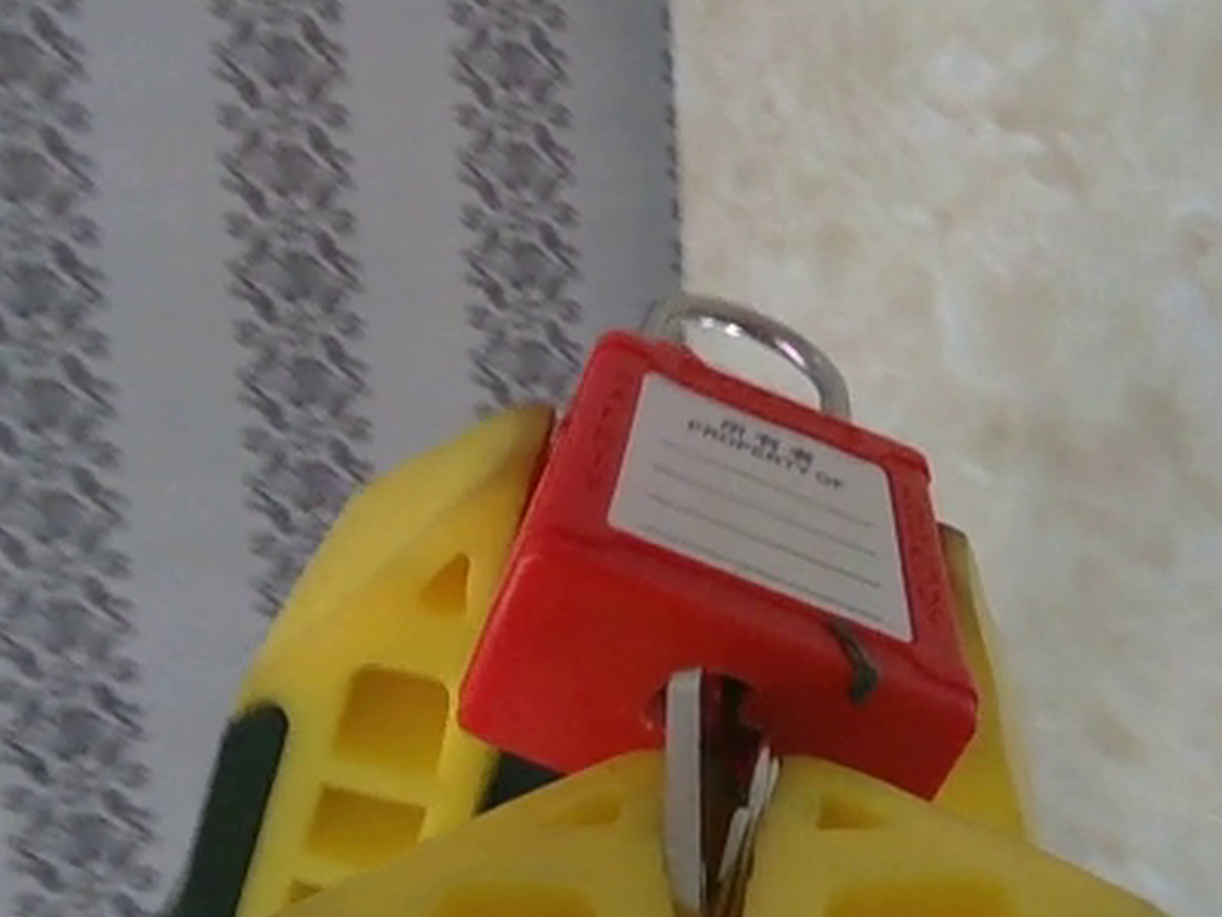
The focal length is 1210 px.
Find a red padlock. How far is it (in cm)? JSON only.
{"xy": [719, 530], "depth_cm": 10.0}
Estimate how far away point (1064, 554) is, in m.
0.410
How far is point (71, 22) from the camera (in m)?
0.624
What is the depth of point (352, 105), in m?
0.685
